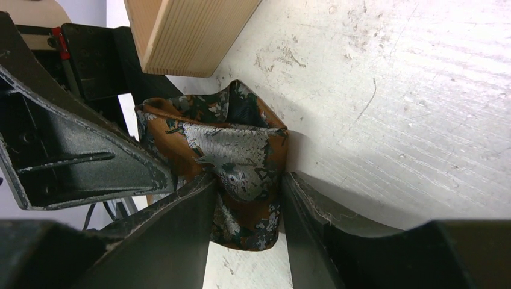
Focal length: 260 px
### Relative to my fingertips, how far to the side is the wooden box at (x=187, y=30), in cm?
3.7 cm left or so.

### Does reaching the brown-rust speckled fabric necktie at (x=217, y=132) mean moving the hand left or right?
Left, judging by the image.

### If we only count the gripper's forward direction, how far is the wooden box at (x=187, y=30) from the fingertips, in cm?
I'd say 7.3 cm.

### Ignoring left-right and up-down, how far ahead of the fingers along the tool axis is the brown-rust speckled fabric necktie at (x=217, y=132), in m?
Approximately 0.007 m.

